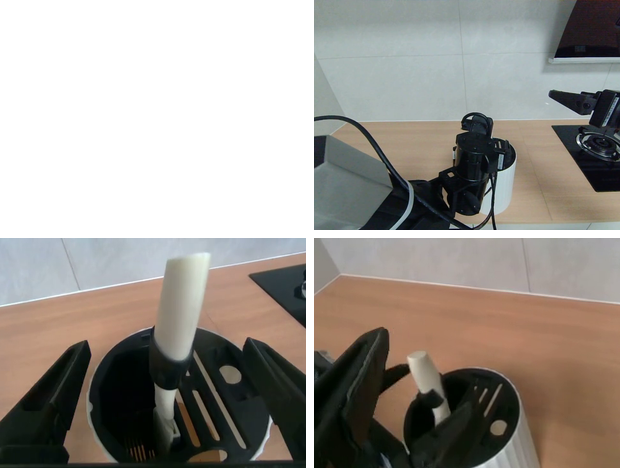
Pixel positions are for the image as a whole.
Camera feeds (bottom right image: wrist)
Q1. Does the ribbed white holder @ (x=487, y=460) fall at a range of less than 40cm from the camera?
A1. yes

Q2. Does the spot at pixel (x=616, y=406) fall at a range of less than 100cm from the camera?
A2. yes

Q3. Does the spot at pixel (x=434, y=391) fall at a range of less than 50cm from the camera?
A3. yes

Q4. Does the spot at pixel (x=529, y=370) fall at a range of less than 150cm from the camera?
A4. yes

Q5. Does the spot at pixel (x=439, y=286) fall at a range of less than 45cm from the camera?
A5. no

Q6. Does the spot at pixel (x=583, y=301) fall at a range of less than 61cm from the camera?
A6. no

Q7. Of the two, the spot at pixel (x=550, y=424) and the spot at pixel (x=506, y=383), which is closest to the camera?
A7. spot at pixel (x=506, y=383)

